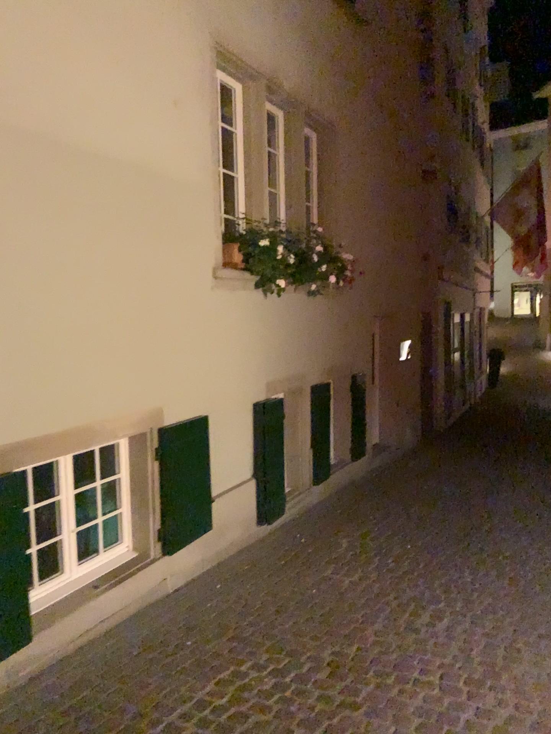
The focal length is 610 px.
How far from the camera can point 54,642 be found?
3.12 m

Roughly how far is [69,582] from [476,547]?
2984 millimetres

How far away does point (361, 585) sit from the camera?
4.08m

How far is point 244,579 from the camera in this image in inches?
165

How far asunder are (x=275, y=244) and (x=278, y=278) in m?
0.30

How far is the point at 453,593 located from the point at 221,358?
7.53 ft

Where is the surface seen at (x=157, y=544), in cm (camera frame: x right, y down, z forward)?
(-76, 121, 399)

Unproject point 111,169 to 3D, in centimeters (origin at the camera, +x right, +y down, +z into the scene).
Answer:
(-93, -109, 350)

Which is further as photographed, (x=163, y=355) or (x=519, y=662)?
(x=163, y=355)

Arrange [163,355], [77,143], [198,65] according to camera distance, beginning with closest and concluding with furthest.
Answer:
[77,143] → [163,355] → [198,65]

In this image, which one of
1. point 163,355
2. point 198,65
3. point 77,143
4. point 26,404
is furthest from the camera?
point 198,65

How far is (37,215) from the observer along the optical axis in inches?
118

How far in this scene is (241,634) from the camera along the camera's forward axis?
3408 mm

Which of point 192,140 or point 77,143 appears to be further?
point 192,140

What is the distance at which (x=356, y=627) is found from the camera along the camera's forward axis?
348 centimetres

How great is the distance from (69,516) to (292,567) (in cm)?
170

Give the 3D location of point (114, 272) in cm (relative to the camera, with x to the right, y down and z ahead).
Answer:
(-93, -50, 356)

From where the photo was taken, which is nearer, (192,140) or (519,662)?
(519,662)

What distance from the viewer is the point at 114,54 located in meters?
3.46

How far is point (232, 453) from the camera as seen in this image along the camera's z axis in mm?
4906

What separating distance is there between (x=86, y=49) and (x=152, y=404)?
81.7 inches

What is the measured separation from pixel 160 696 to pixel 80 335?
1829 millimetres

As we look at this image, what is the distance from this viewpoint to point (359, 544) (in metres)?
4.80
